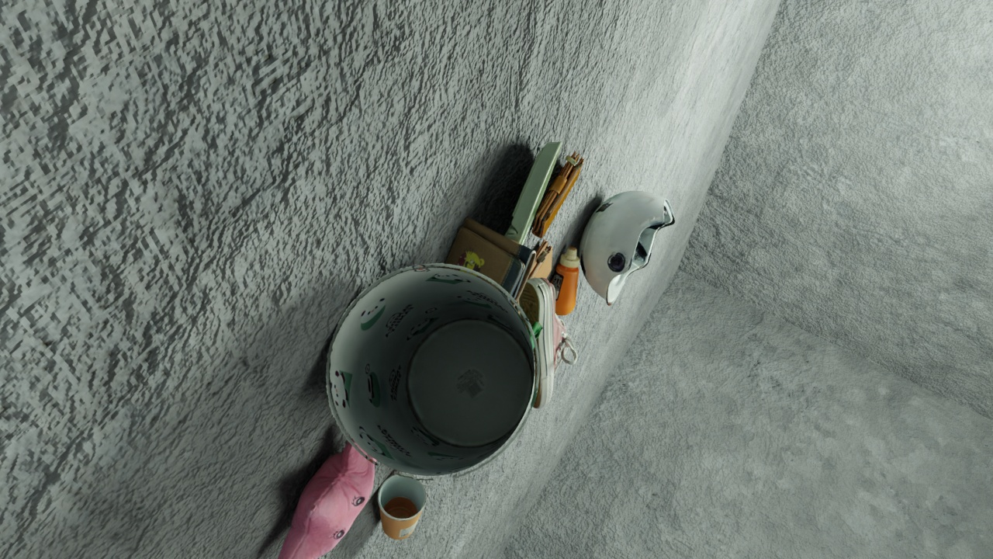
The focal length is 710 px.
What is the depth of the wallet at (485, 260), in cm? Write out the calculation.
Edges: (454, 238), (524, 274)
True size ≈ 10.3 cm
Apparent size = sqrt((524 - 454)^2 + (274 - 238)^2) = 79 px
Depth = focal length * true size / apparent size = 710 * 10.3 / 79 = 92.6 cm
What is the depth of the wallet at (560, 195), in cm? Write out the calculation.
Edges: (579, 154), (533, 234)
True size ≈ 15.3 cm
Apparent size = sqrt((579 - 533)^2 + (234 - 154)^2) = 92 px
Depth = focal length * true size / apparent size = 710 * 15.3 / 92 = 118.1 cm
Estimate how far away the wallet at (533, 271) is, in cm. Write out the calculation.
Edges: (544, 239), (521, 307)
True size ≈ 13.1 cm
Apparent size = sqrt((544 - 521)^2 + (307 - 239)^2) = 72 px
Depth = focal length * true size / apparent size = 710 * 13.1 / 72 = 129.2 cm
